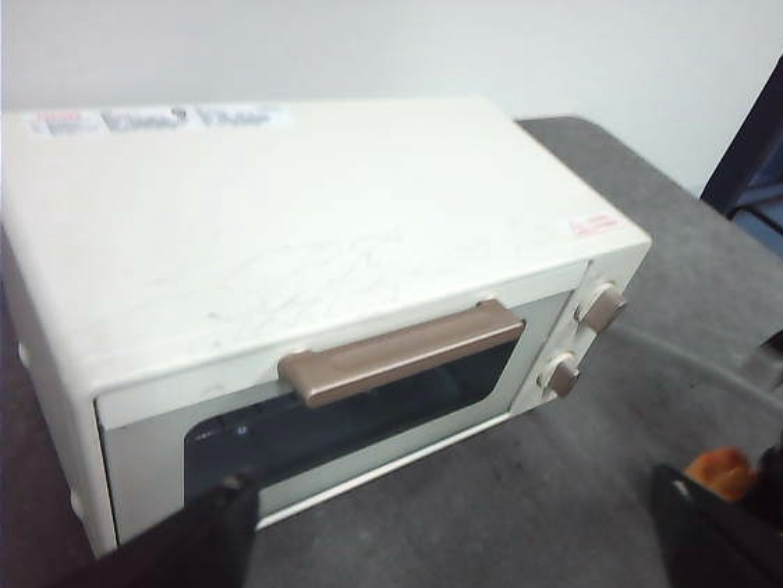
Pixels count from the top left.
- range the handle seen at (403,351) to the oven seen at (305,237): 8 centimeters
